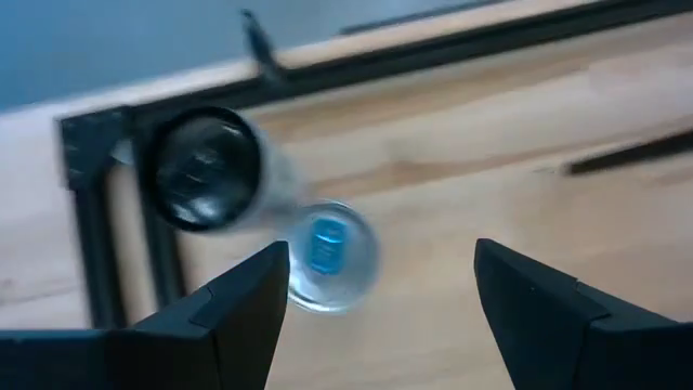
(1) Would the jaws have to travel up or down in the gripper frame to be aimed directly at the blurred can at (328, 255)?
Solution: Down
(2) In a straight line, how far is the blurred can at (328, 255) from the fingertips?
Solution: Roughly 6.7 cm
